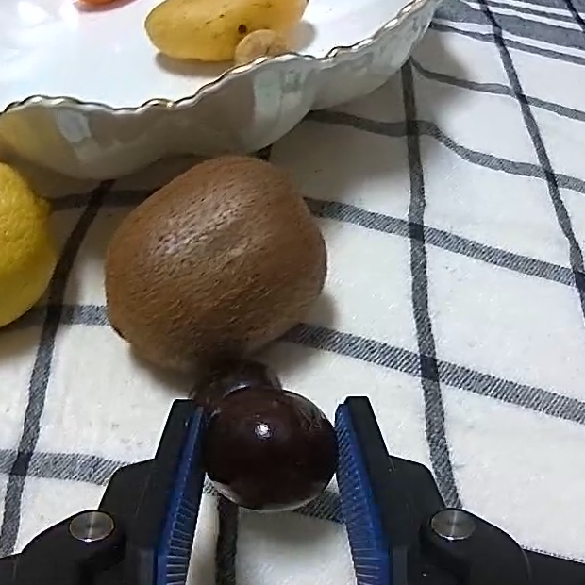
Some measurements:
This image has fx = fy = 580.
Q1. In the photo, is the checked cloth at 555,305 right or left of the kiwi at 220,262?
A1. Right

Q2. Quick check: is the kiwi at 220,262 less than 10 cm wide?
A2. Yes

